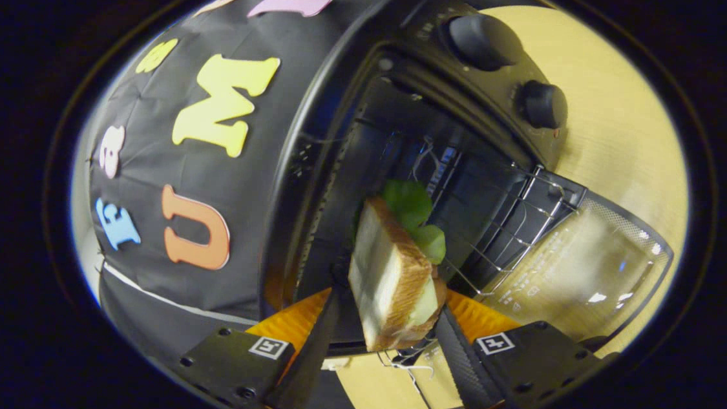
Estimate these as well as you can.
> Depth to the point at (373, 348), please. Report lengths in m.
0.096m
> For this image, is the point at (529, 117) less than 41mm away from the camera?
no
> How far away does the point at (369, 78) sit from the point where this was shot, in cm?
6.5cm
